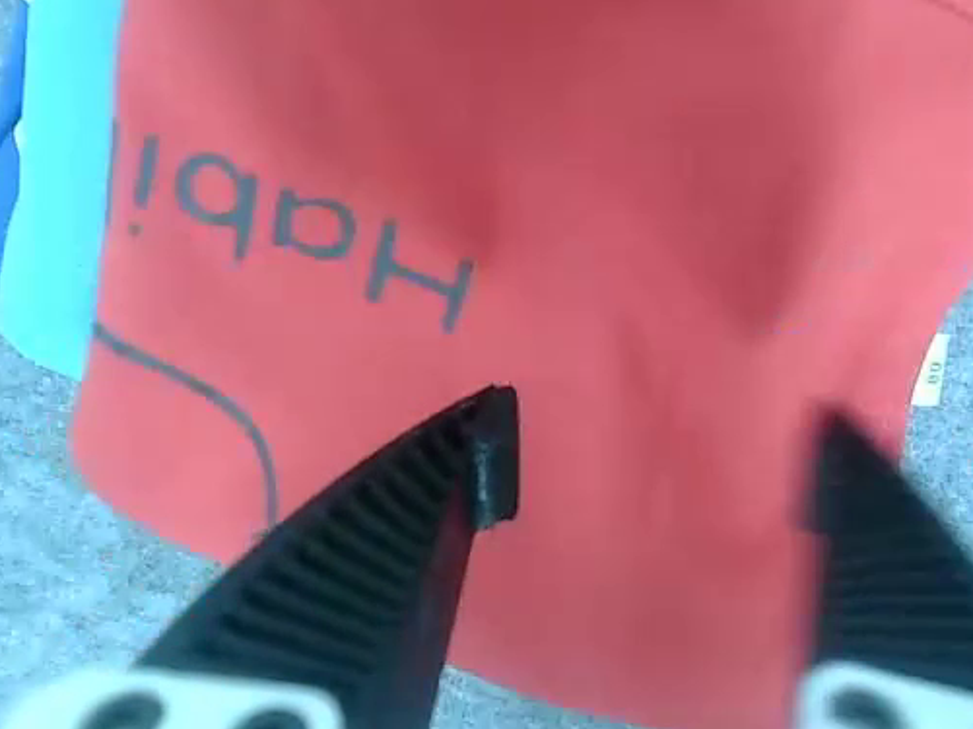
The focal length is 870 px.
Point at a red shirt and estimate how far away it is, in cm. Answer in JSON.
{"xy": [583, 156], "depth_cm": 15.8}
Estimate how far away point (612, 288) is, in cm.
16.4
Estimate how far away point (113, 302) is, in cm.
16.8
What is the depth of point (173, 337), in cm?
16.9
